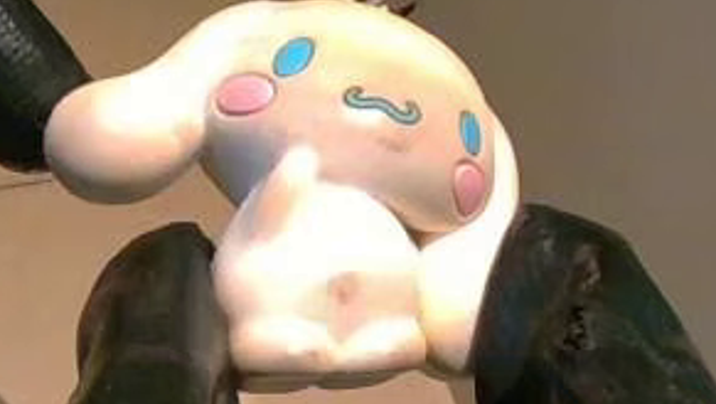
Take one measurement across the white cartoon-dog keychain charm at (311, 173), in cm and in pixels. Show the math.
Real size ≈ 4.0 cm
Edges: (181, 37), (471, 342)
Size in the image = √((471 - 181)² + (342 - 37)²) = 421 px
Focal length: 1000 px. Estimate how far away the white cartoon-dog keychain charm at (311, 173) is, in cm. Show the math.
Depth = focal length · real size / size in the image = 1000 · 4.0 / 421 = 9.5 cm
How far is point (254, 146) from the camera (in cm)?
9.2
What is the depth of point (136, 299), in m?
0.080
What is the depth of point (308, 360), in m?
0.087
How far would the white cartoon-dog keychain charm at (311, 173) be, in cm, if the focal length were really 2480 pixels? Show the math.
Depth = focal length · real size / size in the image = 2480 · 4.0 / 421 = 23.6 cm
